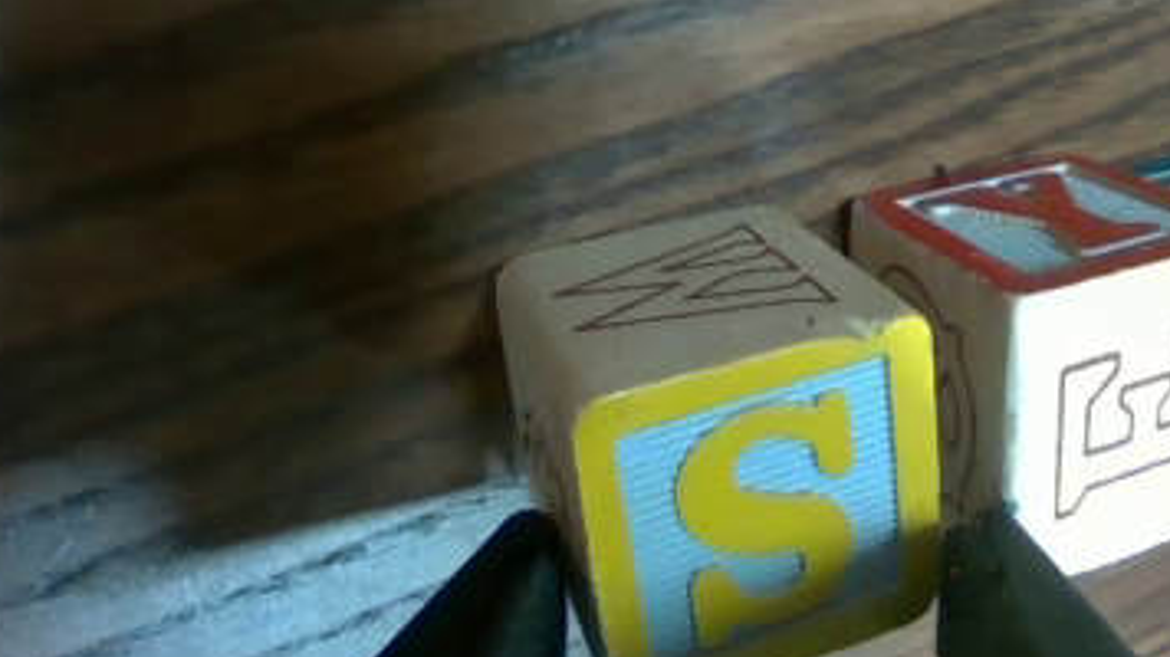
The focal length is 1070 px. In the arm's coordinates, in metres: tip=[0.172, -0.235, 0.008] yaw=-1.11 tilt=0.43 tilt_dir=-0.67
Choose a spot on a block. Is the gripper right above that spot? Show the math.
Block: pixel (714, 356)
Where the gripper would land: (733, 571)
Gap right in the image ≈ -0.005 m
Gap up in the image ≈ 0.025 m
Image right, in the arm's axes = (cos(yaw), sin(yaw)) = (cos(-1.11), sin(-1.11)) = (0.445, -0.896)
Image up, in the arm's axes = (-sin(yaw), cos(yaw)) = (0.896, 0.445)
Move = gap right × image right + gap up × image up = -0.005 × (0.445, -0.896) + 0.025 × (0.896, 0.445) = (0.020, 0.016) m
New position = tip + move = (0.172, -0.235) + (0.020, 0.016) = (0.192, -0.219) m
Distance to move = √(0.020² + 0.016²) = 0.026 m
Lined up (within 0.02 m)? 0.026 ≥ 0.02, so no
